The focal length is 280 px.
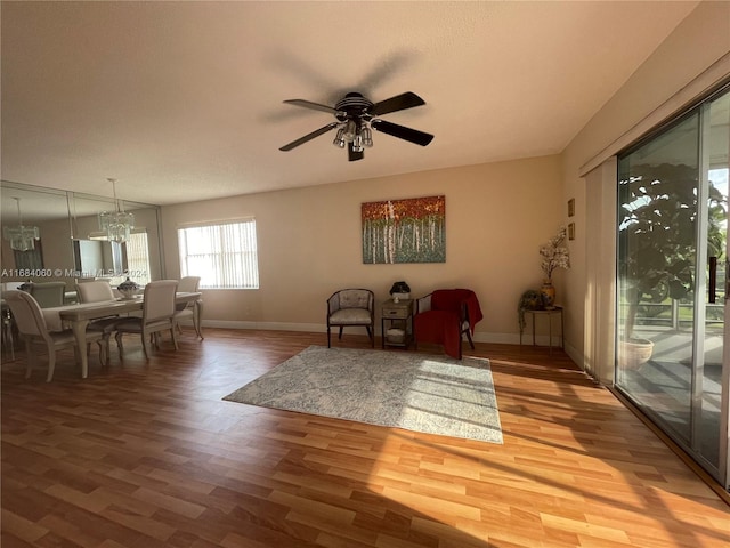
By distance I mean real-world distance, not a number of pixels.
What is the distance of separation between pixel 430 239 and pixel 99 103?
3.63m

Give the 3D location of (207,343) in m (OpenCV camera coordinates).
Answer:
(-2.51, 1.10, 4.47)

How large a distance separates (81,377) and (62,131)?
260 cm

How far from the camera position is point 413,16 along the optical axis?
144 centimetres

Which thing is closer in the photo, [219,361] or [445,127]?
[445,127]

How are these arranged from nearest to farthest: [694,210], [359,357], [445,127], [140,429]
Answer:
[694,210] < [140,429] < [445,127] < [359,357]

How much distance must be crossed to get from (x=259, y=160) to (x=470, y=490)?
3.71m

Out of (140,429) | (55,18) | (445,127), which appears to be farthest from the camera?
(445,127)

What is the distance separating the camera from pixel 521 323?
11.8 feet

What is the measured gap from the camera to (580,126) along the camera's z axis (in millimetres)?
2805

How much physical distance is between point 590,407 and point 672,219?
1472 millimetres

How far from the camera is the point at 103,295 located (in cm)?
439

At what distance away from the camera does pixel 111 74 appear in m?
1.81

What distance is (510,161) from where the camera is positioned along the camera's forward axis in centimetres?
375

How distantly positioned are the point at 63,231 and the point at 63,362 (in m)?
2.11

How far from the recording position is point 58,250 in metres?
4.37

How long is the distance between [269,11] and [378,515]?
249cm

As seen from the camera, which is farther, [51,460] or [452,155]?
[452,155]

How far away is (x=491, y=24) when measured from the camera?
4.95 feet

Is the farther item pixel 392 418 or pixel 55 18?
pixel 392 418

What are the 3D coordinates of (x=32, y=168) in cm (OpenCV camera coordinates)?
(-397, -126, 336)

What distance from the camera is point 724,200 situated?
143cm

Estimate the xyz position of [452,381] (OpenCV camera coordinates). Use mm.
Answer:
(847, 1046, 2730)
